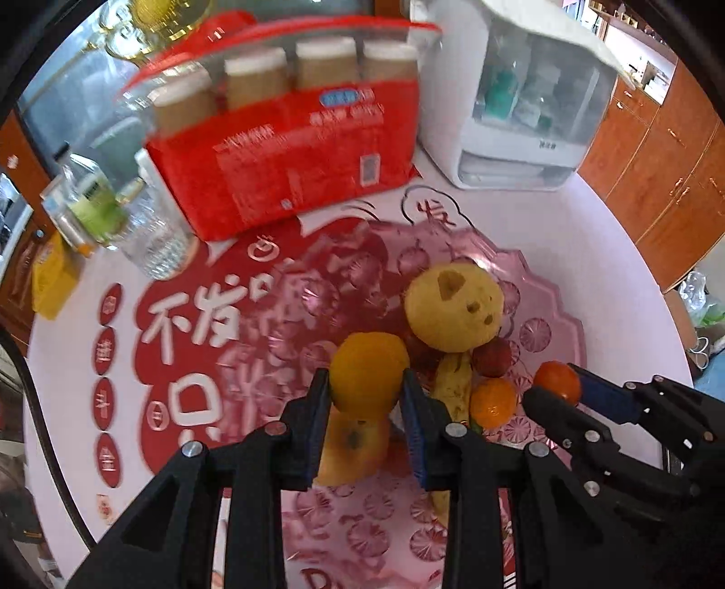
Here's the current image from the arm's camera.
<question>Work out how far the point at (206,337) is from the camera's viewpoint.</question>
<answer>9.7 inches.</answer>
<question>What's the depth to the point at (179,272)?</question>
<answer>11.1 inches.</answer>
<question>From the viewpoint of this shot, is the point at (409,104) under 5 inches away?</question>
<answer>Nope.</answer>
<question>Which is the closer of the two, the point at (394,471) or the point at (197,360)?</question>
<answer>The point at (394,471).</answer>
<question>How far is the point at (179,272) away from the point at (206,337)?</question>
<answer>4.1 inches.</answer>
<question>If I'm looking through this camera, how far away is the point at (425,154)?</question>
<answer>14.8 inches.</answer>
